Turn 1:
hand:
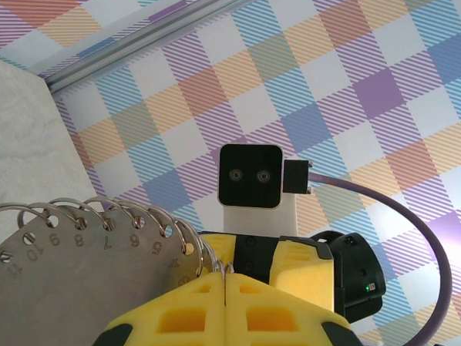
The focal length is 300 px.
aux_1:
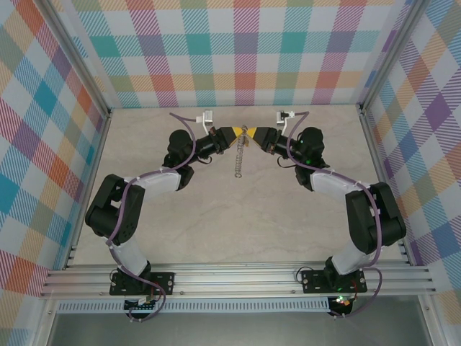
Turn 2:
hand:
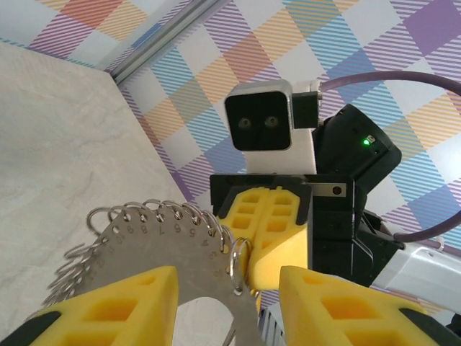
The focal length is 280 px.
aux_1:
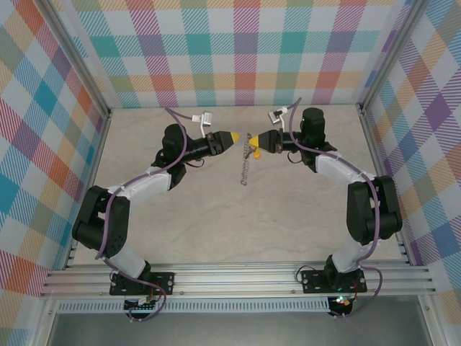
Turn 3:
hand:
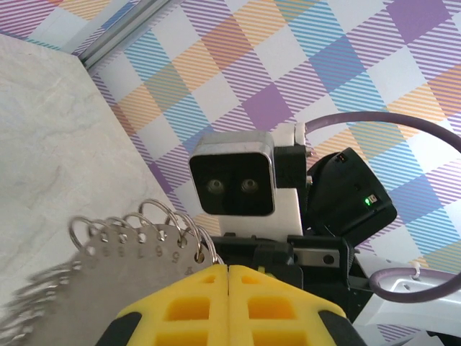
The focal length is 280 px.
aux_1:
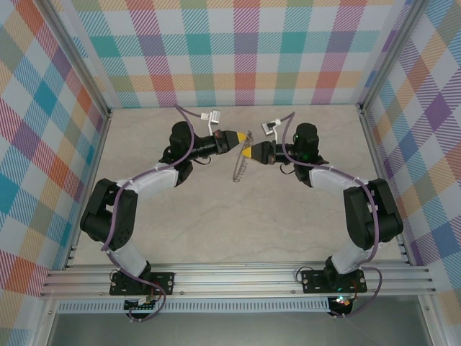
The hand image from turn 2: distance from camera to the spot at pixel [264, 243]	13.6 centimetres.
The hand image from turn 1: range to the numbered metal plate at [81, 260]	11.6 centimetres.
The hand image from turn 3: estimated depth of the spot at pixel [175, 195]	73.8 centimetres.
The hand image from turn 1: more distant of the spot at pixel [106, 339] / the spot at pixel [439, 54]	The spot at pixel [439, 54].
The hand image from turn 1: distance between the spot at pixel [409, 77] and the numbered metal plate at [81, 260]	76.2 centimetres.
